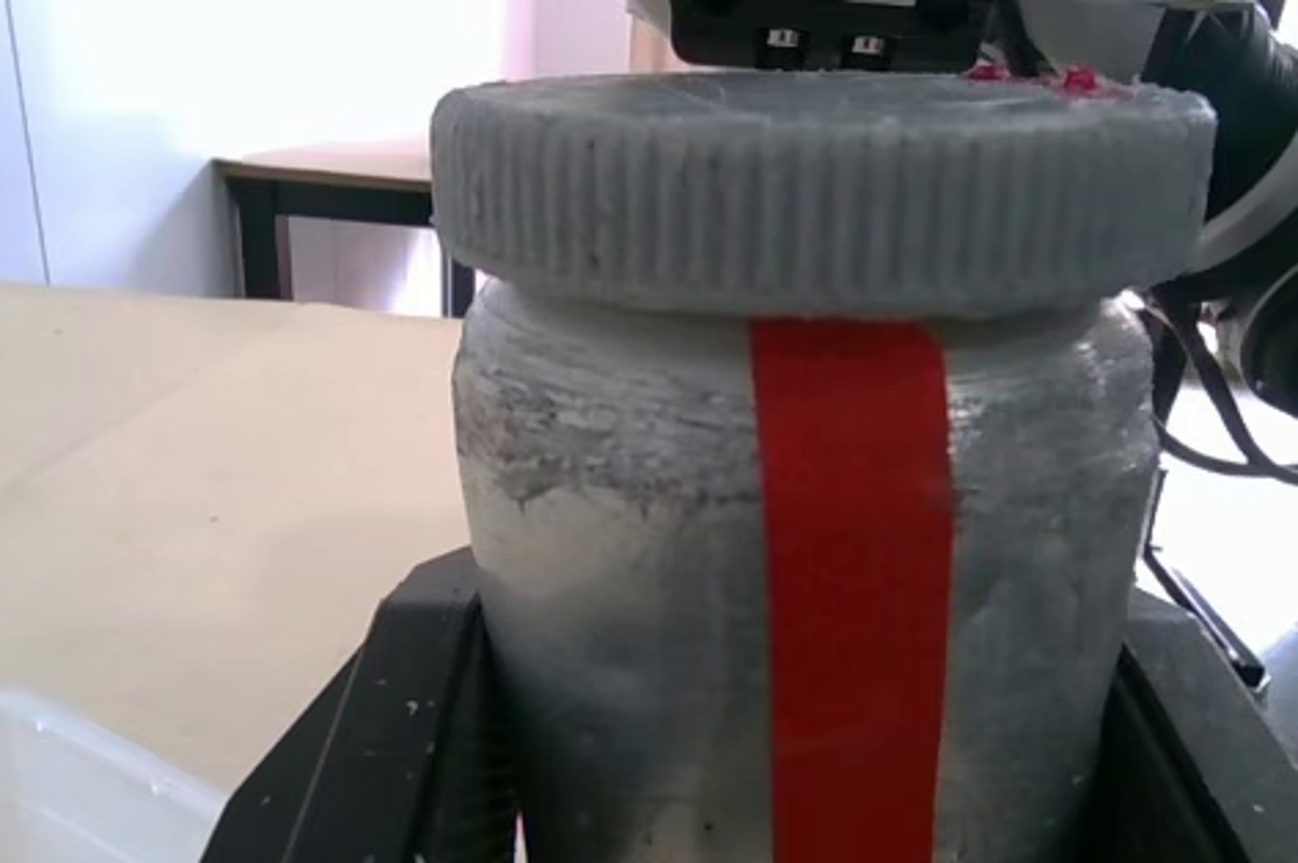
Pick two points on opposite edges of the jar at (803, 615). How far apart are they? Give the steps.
True size ≈ 4.2 cm
Edges: (485, 615), (1126, 615)
Apparent size = 1126 − 485 = 641 px
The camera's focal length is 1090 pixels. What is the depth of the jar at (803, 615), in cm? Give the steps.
Depth = focal length × true size / apparent size = 1090 × 4.2 / 641 = 7.1 cm
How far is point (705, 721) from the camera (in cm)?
6.4
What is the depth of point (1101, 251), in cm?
6.0
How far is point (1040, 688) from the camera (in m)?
0.065
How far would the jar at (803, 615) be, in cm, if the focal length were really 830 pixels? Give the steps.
Depth = focal length × true size / apparent size = 830 × 4.2 / 641 = 5.4 cm
